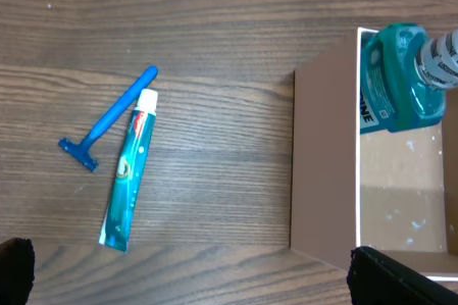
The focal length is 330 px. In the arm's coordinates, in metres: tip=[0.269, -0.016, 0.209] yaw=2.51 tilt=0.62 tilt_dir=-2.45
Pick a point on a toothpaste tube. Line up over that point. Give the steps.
Toothpaste tube: at (117, 222)
Where the gripper would land: (146, 210)
Offset right in the image ≈ -0.025 m
Offset up in the image ≈ -0.010 m
Image right, in the arm's axes = (cos(yaw), sin(yaw)) = (cos(2.51), sin(2.51)) = (-0.807, 0.590)
Image up, in the arm's axes = (-sin(yaw), cos(yaw)) = (-0.590, -0.807)
Move = offset right * image right + offset up * image up = -0.025 * (-0.807, 0.590) + (-0.010) * (-0.590, -0.807) = (0.026, -0.007) m
Goal = tip + move = (0.269, -0.016) + (0.026, -0.007) = (0.295, -0.023) m
Distance to move = sqrt(0.026^2 + (-0.007)^2) = 0.027 m
Lined up before moving (within 0.02 m)? 0.027 >= 0.02, so no
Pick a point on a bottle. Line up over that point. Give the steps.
Bottle: at (416, 66)
Where the gripper would land: (146, 210)
Offset right in the image ≈ 0.162 m
Offset up in the image ≈ 0.099 m
Image right, in the arm's axes = (cos(yaw), sin(yaw)) = (cos(2.51), sin(2.51)) = (-0.807, 0.590)
Image up, in the arm's axes = (-sin(yaw), cos(yaw)) = (-0.590, -0.807)
Move = offset right * image right + offset up * image up = 0.162 * (-0.807, 0.590) + 0.099 * (-0.590, -0.807) = (-0.189, 0.016) m
Goal = tip + move = (0.269, -0.016) + (-0.189, 0.016) = (0.080, 0.000) m
Distance to move = sqrt((-0.189)^2 + 0.016^2) = 0.190 m
Lined up before moving (within 0.02 m)? 0.190 >= 0.02, so no
